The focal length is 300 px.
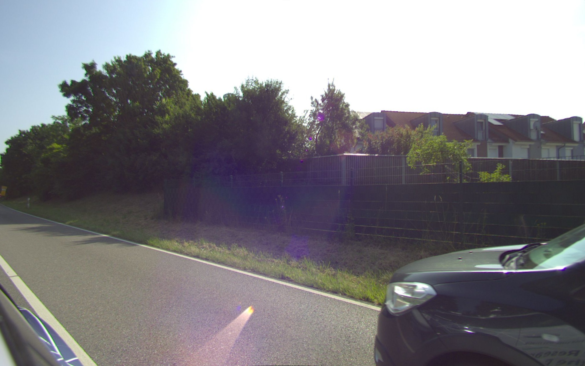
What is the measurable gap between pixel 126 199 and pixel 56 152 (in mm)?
20009

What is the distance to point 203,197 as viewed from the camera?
39.9ft

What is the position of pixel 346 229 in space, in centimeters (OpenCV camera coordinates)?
(150, 117, 775)

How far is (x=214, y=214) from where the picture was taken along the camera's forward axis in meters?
11.7

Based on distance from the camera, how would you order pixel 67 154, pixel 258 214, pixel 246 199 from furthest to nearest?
pixel 67 154
pixel 246 199
pixel 258 214

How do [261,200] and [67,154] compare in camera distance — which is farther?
[67,154]

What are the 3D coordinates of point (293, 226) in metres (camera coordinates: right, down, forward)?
(0.16, 1.27, 8.97)

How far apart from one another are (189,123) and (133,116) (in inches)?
469

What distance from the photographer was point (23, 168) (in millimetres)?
51787

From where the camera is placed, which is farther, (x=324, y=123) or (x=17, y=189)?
(x=17, y=189)

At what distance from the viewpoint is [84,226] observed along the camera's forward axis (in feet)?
44.8

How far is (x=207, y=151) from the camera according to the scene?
18.5 meters

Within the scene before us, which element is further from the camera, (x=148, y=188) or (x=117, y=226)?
(x=148, y=188)

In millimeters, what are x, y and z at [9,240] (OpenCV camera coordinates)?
(-8598, 1746, 9397)

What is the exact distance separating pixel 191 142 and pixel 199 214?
311 inches

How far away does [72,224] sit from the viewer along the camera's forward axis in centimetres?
1487

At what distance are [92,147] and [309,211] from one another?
28522mm

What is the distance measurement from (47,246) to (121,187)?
1808 centimetres

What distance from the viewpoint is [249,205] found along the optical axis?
10.4m

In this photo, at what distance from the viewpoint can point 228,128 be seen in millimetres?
18896

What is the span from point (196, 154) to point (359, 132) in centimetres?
1155

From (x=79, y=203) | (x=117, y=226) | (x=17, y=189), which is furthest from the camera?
(x=17, y=189)

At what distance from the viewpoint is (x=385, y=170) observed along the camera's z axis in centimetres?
1733
